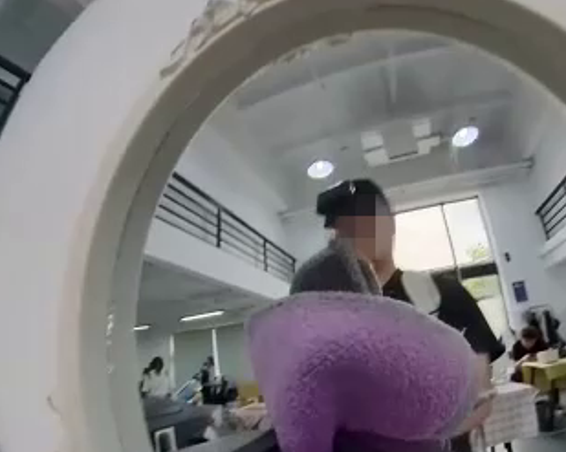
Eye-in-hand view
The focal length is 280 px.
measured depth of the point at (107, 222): 0.26 m.
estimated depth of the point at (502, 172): 5.29 m.
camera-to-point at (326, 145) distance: 5.78 m.
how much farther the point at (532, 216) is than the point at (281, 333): 4.84 m.
